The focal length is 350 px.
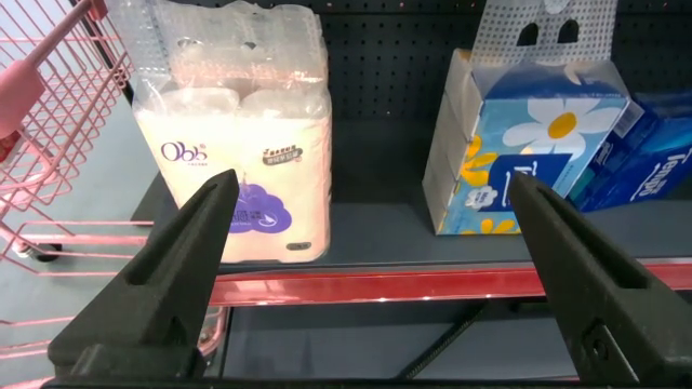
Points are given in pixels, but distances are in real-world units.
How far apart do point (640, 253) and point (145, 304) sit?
1.711ft

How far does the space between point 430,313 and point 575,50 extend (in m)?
0.66

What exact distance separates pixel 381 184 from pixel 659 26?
1.443ft

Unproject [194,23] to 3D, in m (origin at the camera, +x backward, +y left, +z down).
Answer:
(-0.267, 0.114, -0.129)

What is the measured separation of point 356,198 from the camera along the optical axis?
45.7 centimetres

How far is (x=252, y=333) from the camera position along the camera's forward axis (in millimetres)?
786

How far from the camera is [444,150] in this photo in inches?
14.76

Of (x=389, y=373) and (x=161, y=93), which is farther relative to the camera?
(x=389, y=373)

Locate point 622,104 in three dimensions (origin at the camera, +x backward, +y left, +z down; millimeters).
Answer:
(-291, -230, -74)

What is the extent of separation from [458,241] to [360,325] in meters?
0.47

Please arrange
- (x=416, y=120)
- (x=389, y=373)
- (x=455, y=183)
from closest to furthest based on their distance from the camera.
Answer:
(x=455, y=183), (x=416, y=120), (x=389, y=373)

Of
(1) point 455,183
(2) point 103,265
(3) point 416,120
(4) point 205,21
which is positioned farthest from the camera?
(2) point 103,265

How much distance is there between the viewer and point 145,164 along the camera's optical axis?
3.954 ft

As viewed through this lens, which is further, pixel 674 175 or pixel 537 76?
pixel 674 175

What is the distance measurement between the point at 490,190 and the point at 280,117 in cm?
22.2

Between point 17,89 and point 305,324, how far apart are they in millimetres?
668

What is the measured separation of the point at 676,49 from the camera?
0.51 m

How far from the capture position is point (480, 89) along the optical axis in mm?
292

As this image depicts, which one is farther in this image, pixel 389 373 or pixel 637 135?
pixel 389 373

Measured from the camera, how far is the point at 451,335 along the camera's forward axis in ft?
2.60

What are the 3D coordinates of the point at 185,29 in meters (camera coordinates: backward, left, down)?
(-0.266, 0.120, -0.124)

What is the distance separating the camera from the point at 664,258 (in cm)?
41.2

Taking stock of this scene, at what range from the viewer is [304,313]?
0.82 metres
